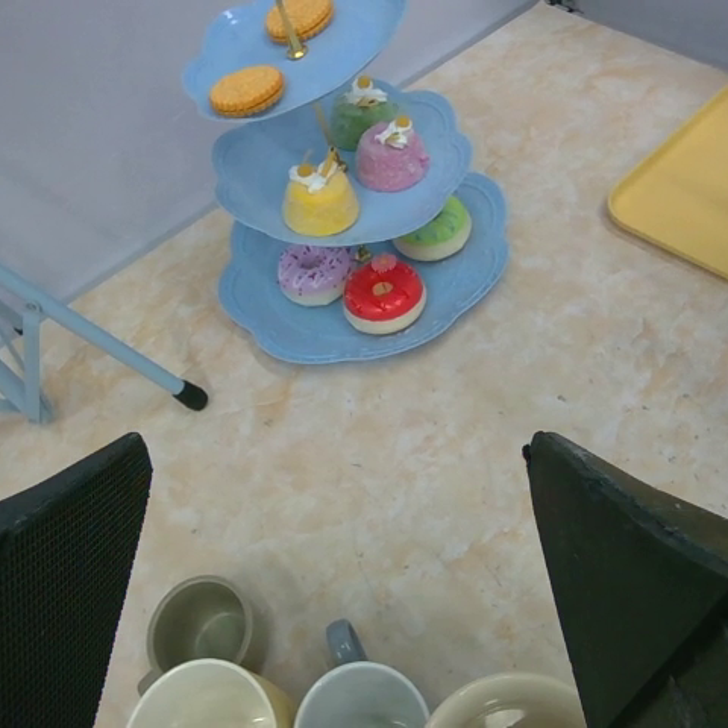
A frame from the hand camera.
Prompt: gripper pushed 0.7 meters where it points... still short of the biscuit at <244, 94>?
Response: no

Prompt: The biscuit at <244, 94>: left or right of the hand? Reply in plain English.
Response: Measured against the claw, the biscuit at <244, 94> lies left.

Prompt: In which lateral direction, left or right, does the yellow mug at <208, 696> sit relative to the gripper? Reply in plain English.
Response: The yellow mug at <208, 696> lies to the gripper's left.

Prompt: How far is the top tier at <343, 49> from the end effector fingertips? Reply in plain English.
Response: From the fingertips, the distance to the top tier at <343, 49> comes to 0.350 meters.

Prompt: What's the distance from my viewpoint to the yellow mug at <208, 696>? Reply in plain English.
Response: The camera depth at the yellow mug at <208, 696> is 0.326 meters.

